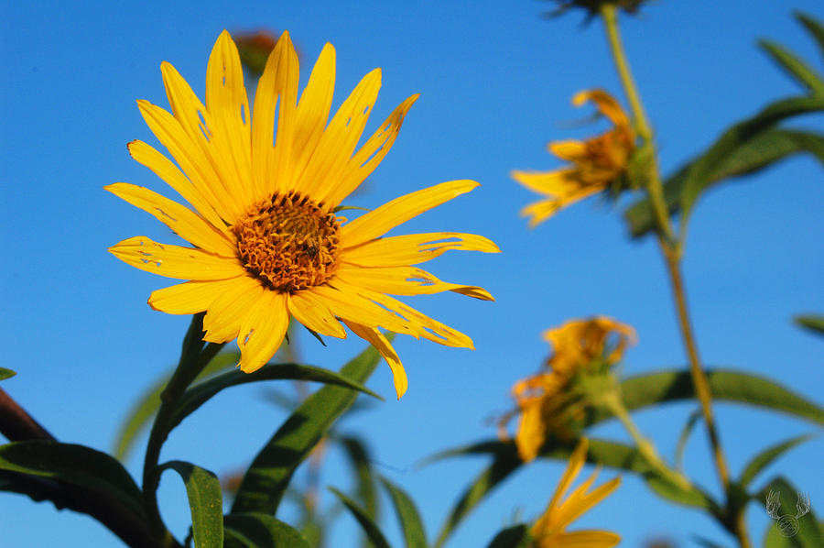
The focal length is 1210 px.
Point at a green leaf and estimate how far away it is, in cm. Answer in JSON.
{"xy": [260, 375], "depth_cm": 19.9}
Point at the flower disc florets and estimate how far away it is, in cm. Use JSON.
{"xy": [288, 242], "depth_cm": 23.0}
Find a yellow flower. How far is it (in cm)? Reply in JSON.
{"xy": [285, 213], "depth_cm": 23.0}
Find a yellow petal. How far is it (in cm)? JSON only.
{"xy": [230, 111], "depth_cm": 21.4}
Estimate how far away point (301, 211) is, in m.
0.232
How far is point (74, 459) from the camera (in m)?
0.189
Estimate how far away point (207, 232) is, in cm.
21.3
